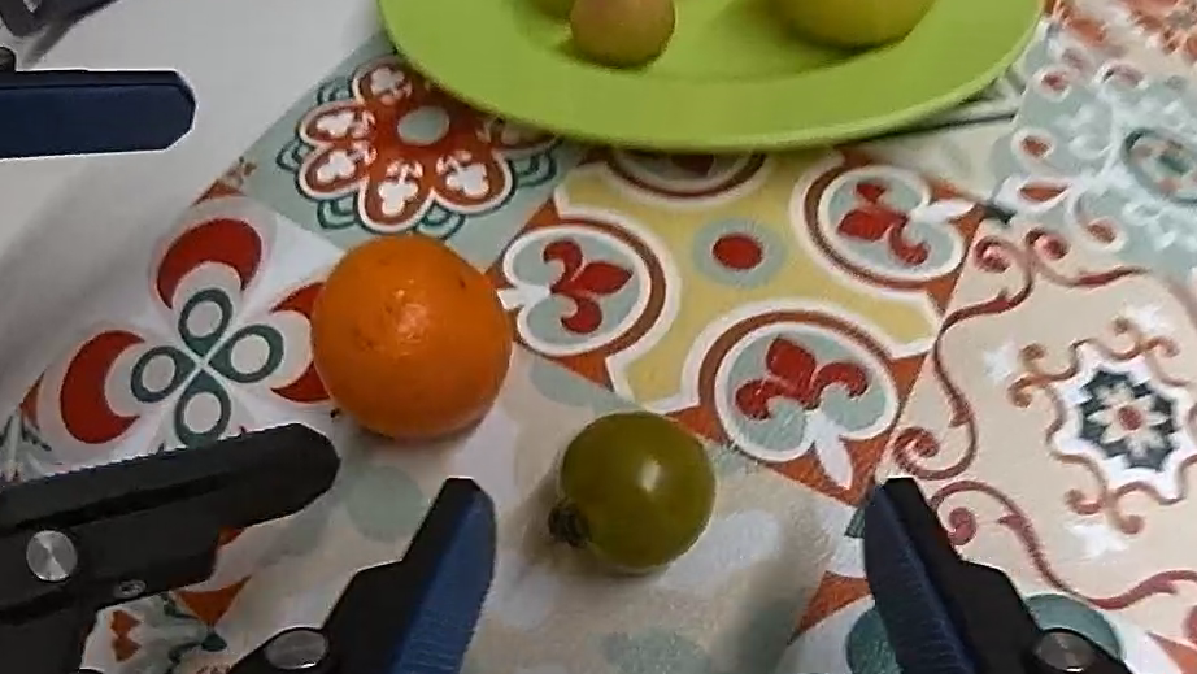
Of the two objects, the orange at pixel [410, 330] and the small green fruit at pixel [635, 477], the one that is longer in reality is the orange.
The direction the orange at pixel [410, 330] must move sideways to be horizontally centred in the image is right.
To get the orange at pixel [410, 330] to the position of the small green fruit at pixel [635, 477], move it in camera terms 0.041 m to the right, 0.023 m down and 0.008 m back.
